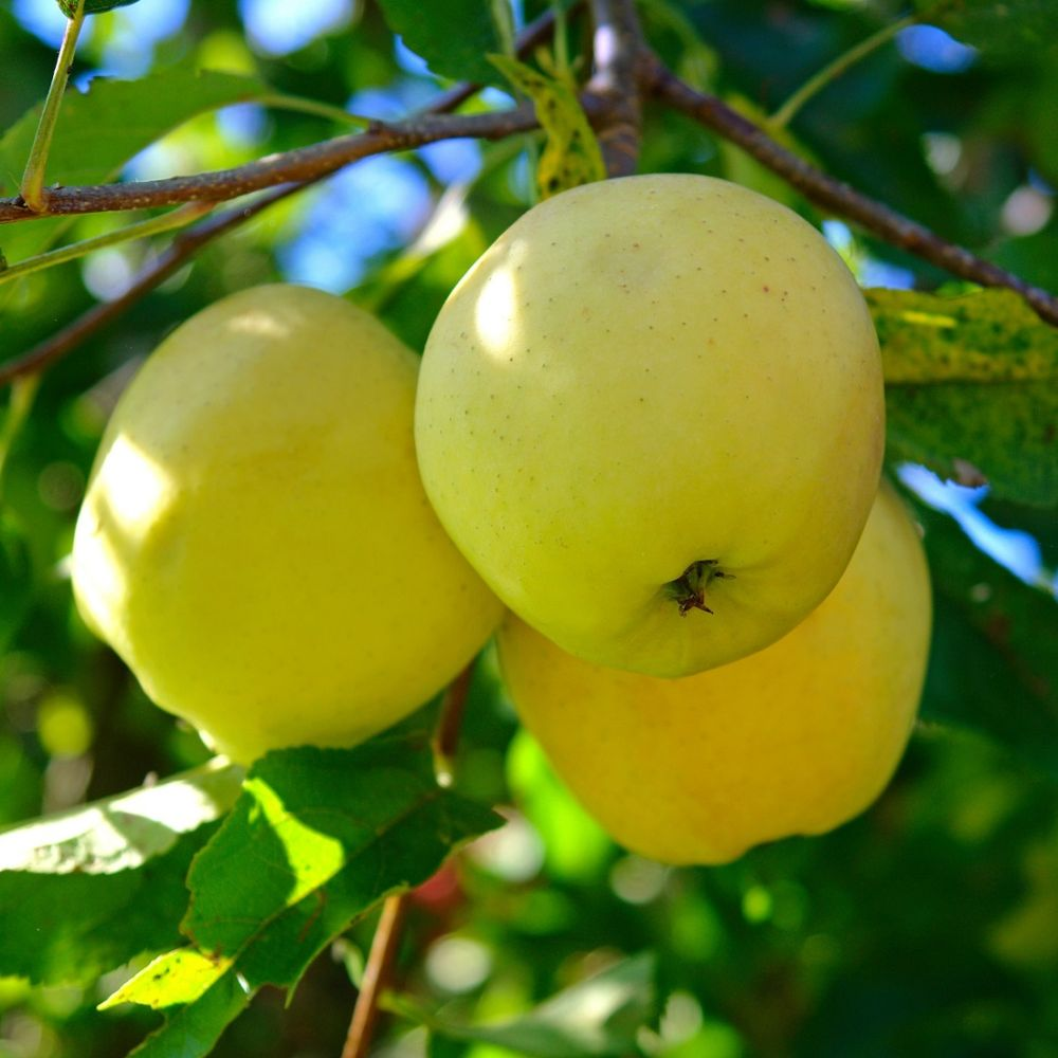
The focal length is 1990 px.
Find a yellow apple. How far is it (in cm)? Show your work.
Position in the image: (653, 420)
Edges: (649, 179), (661, 674)
Span in the image = sqrt((661 - 649)**2 + (674 - 179)**2) = 495 px
Physical span ~ 7.0 cm
Depth = focal length * physical span / span in the image = 1990 * 7.0 / 495 = 28.1 cm
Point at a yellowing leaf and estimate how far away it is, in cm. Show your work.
Position in the image: (559, 128)
Edges: (504, 55), (583, 183)
Span in the image = sqrt((583 - 504)**2 + (183 - 55)**2) = 150 px
Physical span ~ 2.5 cm
Depth = focal length * physical span / span in the image = 1990 * 2.5 / 150 = 33.2 cm
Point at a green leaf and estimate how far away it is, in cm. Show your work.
Position in the image: (322, 850)
Edges: (190, 936), (432, 776)
Span in the image = sqrt((432 - 190)**2 + (936 - 776)**2) = 290 px
Physical span ~ 4.8 cm
Depth = focal length * physical span / span in the image = 1990 * 4.8 / 290 = 32.9 cm
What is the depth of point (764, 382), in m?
0.28
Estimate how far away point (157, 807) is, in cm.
35.7
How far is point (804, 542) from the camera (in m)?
0.28
